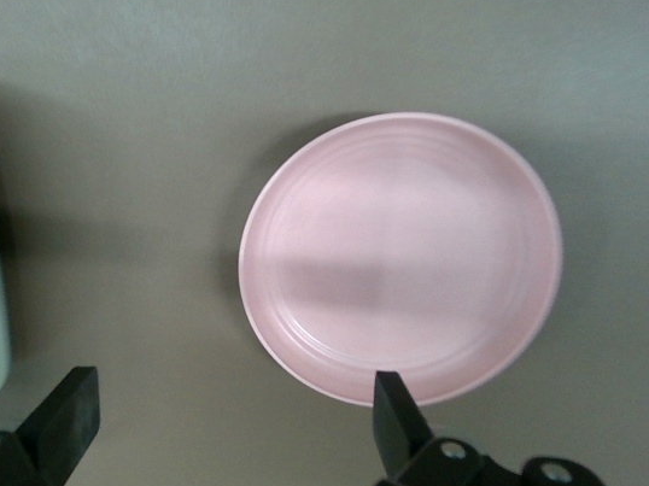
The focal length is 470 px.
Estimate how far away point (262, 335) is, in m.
0.311
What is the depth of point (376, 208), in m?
0.307
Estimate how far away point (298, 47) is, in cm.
28.3
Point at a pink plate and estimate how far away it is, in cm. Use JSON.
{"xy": [402, 257], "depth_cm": 31.6}
